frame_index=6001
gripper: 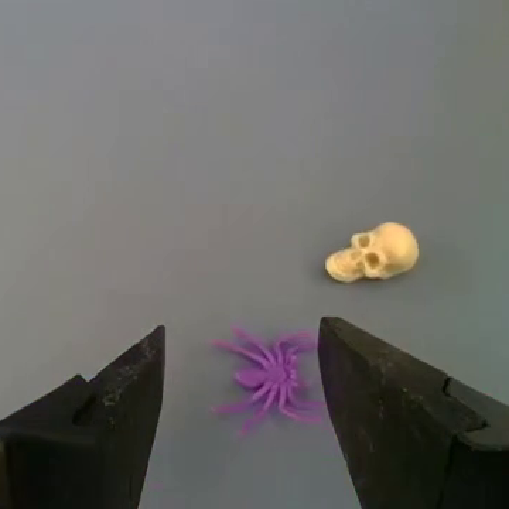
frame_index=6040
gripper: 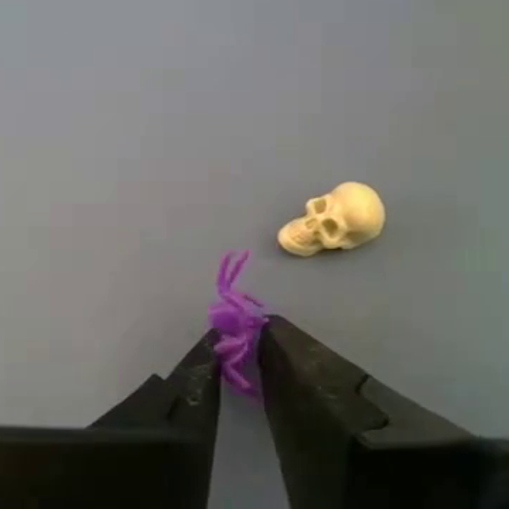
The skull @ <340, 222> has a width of 0.5 in.
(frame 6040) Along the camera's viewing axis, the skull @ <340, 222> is 3.6 in out.
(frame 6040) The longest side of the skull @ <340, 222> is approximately 0.9 in.
